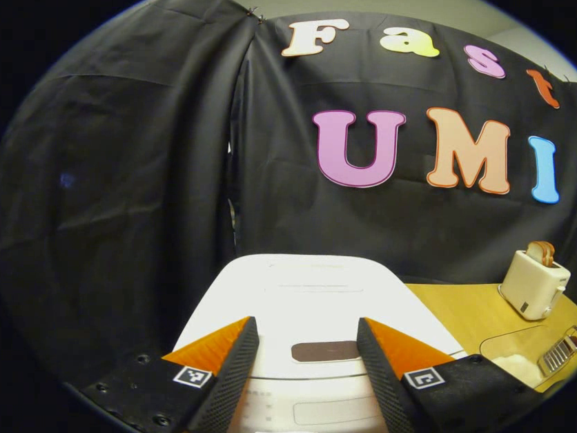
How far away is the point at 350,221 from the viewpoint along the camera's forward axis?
0.672 m

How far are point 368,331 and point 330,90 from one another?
75.4cm

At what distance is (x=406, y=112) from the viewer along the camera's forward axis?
52.9 centimetres

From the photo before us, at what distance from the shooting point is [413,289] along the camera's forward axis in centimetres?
50.7

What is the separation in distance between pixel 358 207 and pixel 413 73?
21.96 inches

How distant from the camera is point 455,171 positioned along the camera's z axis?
506mm

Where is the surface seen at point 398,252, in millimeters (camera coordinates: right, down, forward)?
(348, 127, 629)

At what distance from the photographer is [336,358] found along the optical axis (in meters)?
0.124

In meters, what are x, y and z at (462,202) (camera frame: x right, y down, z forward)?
(0.527, -0.057, 0.520)

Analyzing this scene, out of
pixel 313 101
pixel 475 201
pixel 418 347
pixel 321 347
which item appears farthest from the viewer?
pixel 313 101

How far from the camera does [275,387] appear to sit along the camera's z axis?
0.316 feet

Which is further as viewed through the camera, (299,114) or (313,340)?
(299,114)

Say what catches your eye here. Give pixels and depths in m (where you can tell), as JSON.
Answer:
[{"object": "holder", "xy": [560, 353]}, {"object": "toaster", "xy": [533, 285]}, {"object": "white rice cooker", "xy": [311, 298], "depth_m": 0.222}]

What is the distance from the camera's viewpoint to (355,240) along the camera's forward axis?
674mm

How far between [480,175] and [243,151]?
2.504 ft

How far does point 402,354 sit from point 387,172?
2.012 ft

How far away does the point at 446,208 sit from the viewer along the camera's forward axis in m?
0.545

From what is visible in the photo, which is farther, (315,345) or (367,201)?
(367,201)
